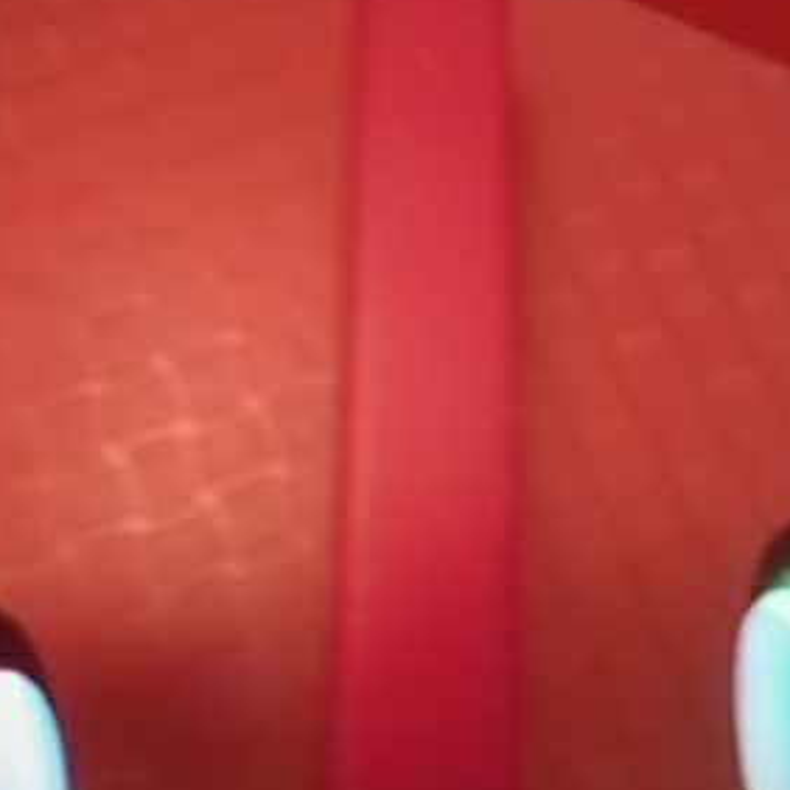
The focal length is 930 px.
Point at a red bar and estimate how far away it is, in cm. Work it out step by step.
Pixel: (418, 441)
Endpoints: (337, 451), (516, 451)
Apparent size = 516 - 337 = 179 px
Real size: about 1.6 cm
Distance = focal length * real size / apparent size = 930 * 1.6 / 179 = 8.3 cm
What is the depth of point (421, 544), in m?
0.080
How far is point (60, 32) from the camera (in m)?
0.120
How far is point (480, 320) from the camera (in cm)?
8.5
